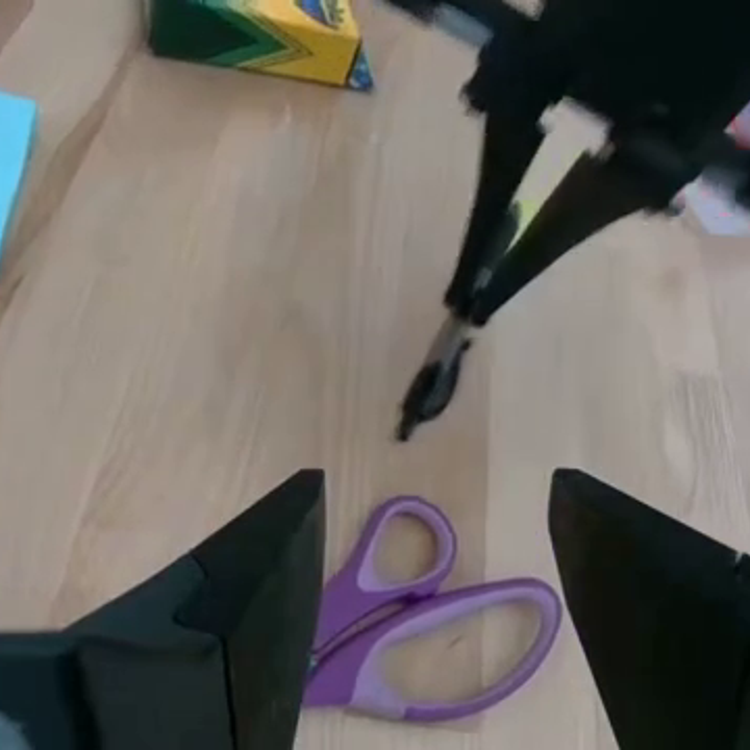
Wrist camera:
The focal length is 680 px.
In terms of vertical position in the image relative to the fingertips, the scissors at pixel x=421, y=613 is further down.
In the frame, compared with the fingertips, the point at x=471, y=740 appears lower.
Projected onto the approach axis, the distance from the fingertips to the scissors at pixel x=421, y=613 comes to 3.6 inches.
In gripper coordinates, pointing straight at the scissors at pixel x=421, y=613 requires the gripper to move down.
